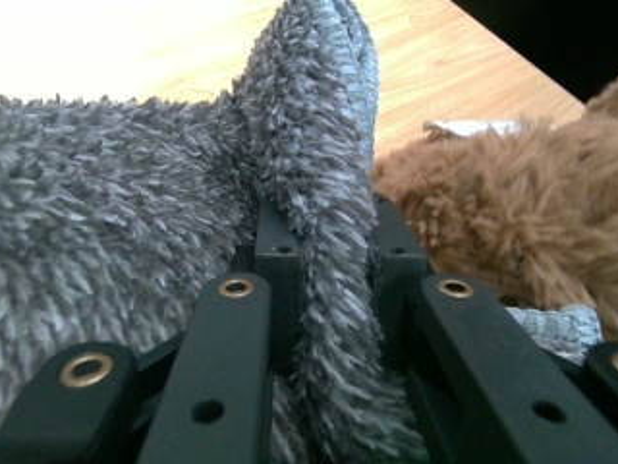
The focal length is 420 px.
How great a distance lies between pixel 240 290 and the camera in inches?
3.14

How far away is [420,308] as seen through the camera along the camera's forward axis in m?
0.08

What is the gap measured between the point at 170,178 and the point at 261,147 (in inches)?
1.11

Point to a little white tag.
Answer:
(474, 126)

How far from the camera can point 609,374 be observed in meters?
0.06

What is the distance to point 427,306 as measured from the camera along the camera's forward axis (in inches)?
2.92

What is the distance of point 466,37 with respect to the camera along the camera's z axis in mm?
414

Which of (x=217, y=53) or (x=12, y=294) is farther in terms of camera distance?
(x=217, y=53)

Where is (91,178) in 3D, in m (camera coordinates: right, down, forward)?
(-0.056, -0.014, 0.106)

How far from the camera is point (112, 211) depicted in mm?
101

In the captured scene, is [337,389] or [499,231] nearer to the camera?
[337,389]

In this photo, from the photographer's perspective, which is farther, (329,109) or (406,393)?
(329,109)

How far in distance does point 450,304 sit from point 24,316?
0.08 m

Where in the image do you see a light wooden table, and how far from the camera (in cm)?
[82,47], 26.9 cm

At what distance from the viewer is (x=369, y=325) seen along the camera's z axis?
0.273 ft

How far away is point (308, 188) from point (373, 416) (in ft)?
0.16

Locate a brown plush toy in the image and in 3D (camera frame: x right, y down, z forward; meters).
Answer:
(551,215), at (0.068, -0.005, 0.120)

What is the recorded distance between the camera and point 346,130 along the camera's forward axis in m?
0.10

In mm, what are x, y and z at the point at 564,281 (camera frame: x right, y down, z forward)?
(70, 13, 116)
